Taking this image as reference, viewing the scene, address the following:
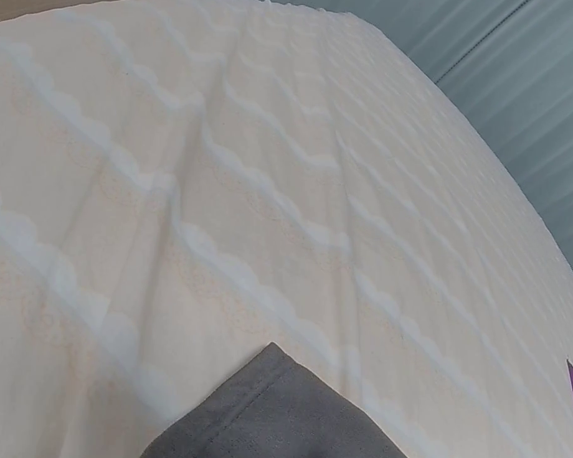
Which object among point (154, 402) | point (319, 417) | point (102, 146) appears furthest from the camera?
point (102, 146)

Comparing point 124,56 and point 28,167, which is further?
point 124,56

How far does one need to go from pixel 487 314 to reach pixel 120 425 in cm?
38.2

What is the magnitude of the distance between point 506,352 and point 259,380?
13.14 inches

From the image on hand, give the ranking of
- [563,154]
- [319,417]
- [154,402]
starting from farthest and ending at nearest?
[563,154] > [319,417] > [154,402]

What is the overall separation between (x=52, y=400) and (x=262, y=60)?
377 millimetres

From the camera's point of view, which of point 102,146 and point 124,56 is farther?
point 124,56

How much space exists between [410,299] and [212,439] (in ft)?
0.659

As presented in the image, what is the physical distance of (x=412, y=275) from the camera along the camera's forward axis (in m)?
0.278

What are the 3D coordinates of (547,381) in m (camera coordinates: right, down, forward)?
(0.399, 0.205, 0.366)

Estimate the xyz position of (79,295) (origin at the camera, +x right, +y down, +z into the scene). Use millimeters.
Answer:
(-91, 25, 126)

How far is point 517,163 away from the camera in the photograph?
4.405 ft

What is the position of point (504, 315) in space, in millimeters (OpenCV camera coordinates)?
(289, 100, 366)

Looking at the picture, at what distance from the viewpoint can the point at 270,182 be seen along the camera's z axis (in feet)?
0.797

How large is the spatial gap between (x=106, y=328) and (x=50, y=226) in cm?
5.9

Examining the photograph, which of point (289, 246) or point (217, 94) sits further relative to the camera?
point (217, 94)

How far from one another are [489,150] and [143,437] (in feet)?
4.146

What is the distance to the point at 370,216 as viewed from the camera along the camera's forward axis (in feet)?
0.957

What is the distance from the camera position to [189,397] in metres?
0.125

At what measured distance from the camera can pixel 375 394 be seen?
18.1 cm

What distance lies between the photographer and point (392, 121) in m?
0.496

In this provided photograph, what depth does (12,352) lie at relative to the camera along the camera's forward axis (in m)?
0.098

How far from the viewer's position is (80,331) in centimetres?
11.8
